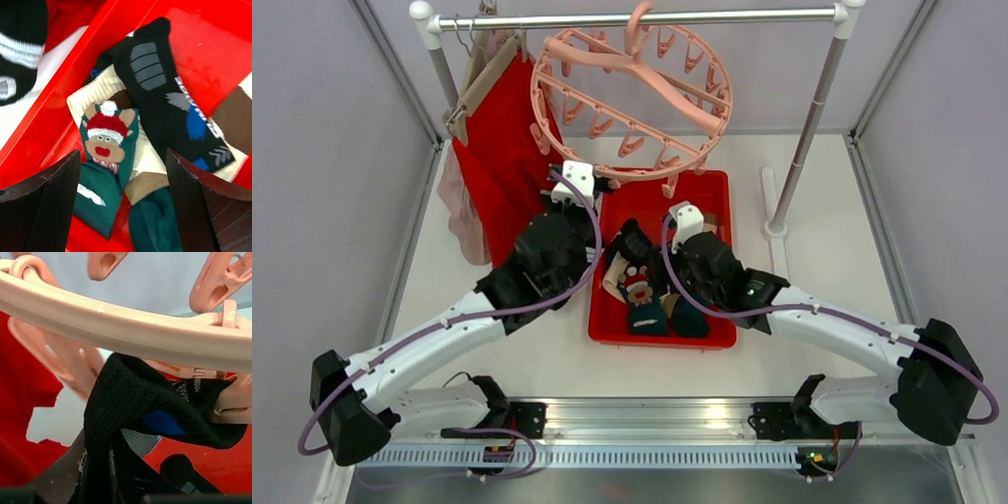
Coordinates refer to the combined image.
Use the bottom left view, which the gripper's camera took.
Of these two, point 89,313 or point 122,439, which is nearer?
point 89,313

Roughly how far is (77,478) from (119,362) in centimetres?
3.4

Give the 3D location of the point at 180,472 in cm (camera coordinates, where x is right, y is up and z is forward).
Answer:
(6.6, -11.4, 40.6)

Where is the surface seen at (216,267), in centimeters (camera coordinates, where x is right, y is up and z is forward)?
(4.6, 5.6, 17.6)

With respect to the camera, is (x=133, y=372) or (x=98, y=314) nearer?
(x=98, y=314)

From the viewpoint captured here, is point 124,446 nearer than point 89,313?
No

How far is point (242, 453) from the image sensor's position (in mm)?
476

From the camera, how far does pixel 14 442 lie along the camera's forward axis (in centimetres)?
37.2

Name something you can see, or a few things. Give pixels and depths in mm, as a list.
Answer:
- black sock [136, 401]: 101 mm

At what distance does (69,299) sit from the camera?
0.239 feet

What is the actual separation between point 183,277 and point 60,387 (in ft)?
1.196

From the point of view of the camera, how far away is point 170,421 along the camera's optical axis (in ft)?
0.386

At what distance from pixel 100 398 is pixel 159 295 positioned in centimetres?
59.1

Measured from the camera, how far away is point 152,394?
0.330 ft

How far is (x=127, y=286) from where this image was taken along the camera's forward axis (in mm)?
636

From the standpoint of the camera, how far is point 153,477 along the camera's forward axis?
0.294 feet

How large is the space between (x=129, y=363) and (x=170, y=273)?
57.3 cm

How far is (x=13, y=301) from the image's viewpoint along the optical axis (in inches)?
3.08
